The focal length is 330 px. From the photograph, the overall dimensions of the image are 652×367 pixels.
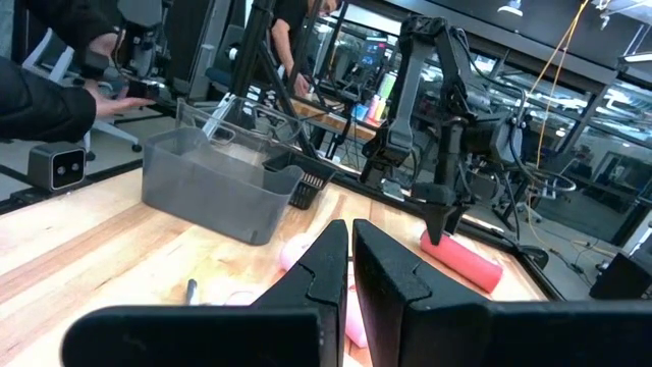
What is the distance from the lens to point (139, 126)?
278.6 cm

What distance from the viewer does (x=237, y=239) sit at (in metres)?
0.42

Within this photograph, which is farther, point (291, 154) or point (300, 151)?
point (300, 151)

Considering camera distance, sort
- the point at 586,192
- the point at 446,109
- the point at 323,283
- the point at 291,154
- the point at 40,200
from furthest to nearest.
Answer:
the point at 586,192, the point at 291,154, the point at 446,109, the point at 40,200, the point at 323,283

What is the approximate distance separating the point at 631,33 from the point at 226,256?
4425mm

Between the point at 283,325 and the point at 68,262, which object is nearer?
the point at 283,325

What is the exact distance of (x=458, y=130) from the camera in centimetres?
54.4

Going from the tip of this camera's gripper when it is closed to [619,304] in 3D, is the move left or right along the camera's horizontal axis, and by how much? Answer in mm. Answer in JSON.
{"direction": "right", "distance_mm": 20}

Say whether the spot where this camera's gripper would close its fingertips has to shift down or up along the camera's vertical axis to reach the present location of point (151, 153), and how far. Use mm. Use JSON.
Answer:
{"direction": "up", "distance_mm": 55}

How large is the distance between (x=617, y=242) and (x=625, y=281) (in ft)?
4.25

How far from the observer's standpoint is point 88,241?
32.8 cm

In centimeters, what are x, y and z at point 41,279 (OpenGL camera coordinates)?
(-23.6, -8.0, -27.2)

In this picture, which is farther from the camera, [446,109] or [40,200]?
[446,109]

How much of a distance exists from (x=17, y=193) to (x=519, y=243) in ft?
2.91

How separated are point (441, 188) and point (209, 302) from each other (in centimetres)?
36.6

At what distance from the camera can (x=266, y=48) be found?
0.72 m

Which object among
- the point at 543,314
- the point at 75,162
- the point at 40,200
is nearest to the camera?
the point at 543,314

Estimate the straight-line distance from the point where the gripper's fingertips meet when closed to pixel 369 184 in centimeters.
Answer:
66.6

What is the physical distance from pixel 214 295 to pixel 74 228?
161mm

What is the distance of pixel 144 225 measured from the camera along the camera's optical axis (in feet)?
1.25

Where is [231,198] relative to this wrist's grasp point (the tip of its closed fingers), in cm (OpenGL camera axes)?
(-12.2, 0.1, -28.9)

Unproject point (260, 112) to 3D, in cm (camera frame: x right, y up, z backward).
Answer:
(-14.5, 16.0, -74.5)

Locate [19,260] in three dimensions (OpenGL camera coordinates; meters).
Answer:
(-0.262, -0.066, -0.282)

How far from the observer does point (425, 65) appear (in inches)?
28.75

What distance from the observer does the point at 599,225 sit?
3904mm

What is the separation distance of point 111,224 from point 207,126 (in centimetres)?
22.0

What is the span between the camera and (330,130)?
1.82 meters
